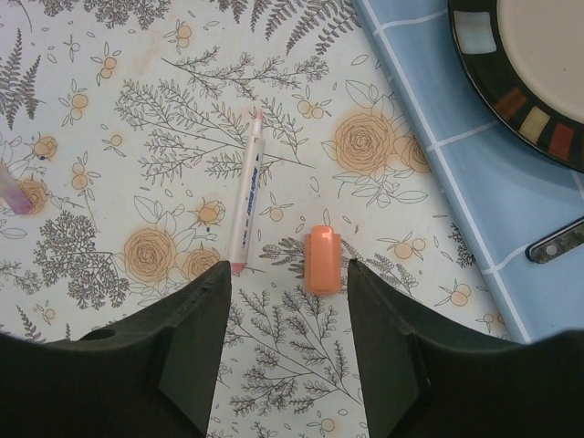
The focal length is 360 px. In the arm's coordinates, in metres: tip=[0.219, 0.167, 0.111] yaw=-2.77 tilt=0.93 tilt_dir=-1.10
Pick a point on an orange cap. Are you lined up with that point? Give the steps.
Orange cap: pixel (323, 244)
Where the gripper would land if lowered straight down: (306, 259)
Offset right in the picture ~ 0.011 m
Offset up in the picture ~ 0.011 m
Picture right, in the arm's axes = (cos(yaw), sin(yaw)) = (cos(-2.77), sin(-2.77)) = (-0.932, -0.363)
Picture up, in the arm's axes = (-sin(yaw), cos(yaw)) = (0.363, -0.932)
Move = offset right * picture right + offset up * picture up = 0.011 * (-0.932, -0.363) + 0.011 * (0.363, -0.932) = (-0.006, -0.014) m
New position = tip + move = (0.219, 0.167) + (-0.006, -0.014) = (0.213, 0.153) m
Distance to move = sqrt((-0.006)**2 + (-0.014)**2) = 0.015 m
Lined up (within 0.02 m)? 0.015 < 0.02, so yes
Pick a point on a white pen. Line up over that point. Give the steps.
White pen: pixel (246, 200)
Where the gripper would land if lowered straight down: (306, 259)
Offset right in the picture ~ -0.040 m
Offset up in the picture ~ 0.039 m
Picture right, in the arm's axes = (cos(yaw), sin(yaw)) = (cos(-2.77), sin(-2.77)) = (-0.932, -0.363)
Picture up, in the arm's axes = (-sin(yaw), cos(yaw)) = (0.363, -0.932)
Move = offset right * picture right + offset up * picture up = -0.040 * (-0.932, -0.363) + 0.039 * (0.363, -0.932) = (0.051, -0.022) m
New position = tip + move = (0.219, 0.167) + (0.051, -0.022) = (0.270, 0.145) m
Distance to move = sqrt(0.051**2 + (-0.022)**2) = 0.056 m
Lined up already (within 0.02 m)? 0.056 >= 0.02, so no
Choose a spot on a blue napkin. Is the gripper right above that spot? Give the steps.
Blue napkin: pixel (509, 195)
Where the gripper would land if lowered straight down: (306, 259)
Offset right in the picture ~ 0.130 m
Offset up in the picture ~ 0.043 m
Picture right, in the arm's axes = (cos(yaw), sin(yaw)) = (cos(-2.77), sin(-2.77)) = (-0.932, -0.363)
Picture up, in the arm's axes = (-sin(yaw), cos(yaw)) = (0.363, -0.932)
Move = offset right * picture right + offset up * picture up = 0.130 * (-0.932, -0.363) + 0.043 * (0.363, -0.932) = (-0.106, -0.087) m
New position = tip + move = (0.219, 0.167) + (-0.106, -0.087) = (0.113, 0.080) m
Distance to move = sqrt((-0.106)**2 + (-0.087)**2) = 0.137 m
Lined up (within 0.02 m)? 0.137 >= 0.02, so no
